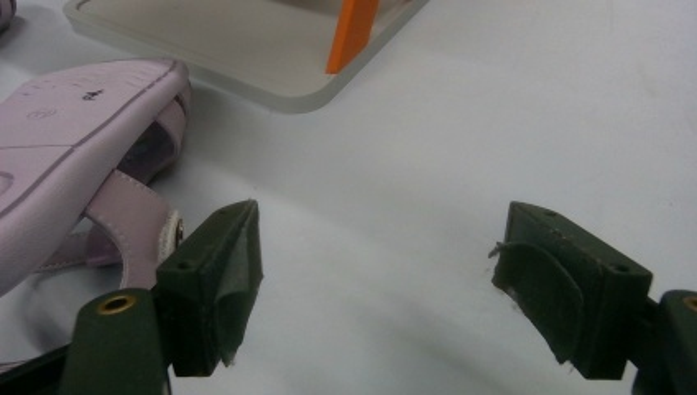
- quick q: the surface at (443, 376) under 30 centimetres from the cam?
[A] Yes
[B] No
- [A] Yes
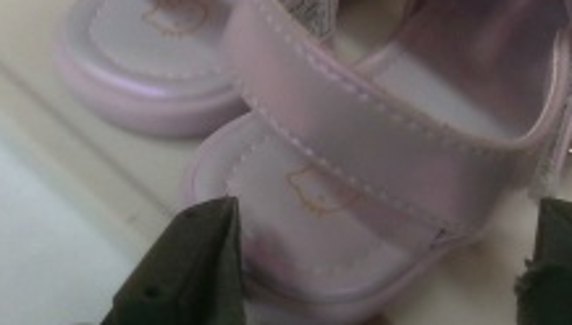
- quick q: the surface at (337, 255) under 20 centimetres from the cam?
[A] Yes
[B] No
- [A] Yes
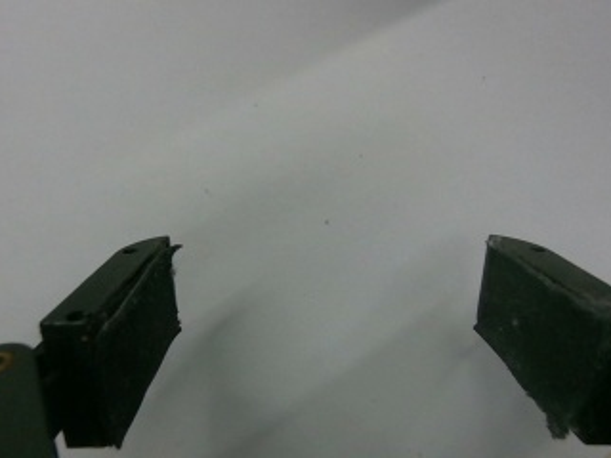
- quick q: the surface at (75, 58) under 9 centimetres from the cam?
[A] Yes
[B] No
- [B] No
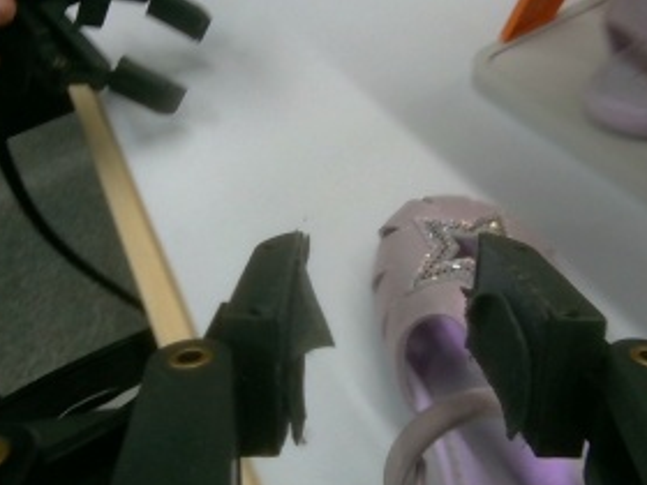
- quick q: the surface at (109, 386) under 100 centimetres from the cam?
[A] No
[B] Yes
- [B] Yes
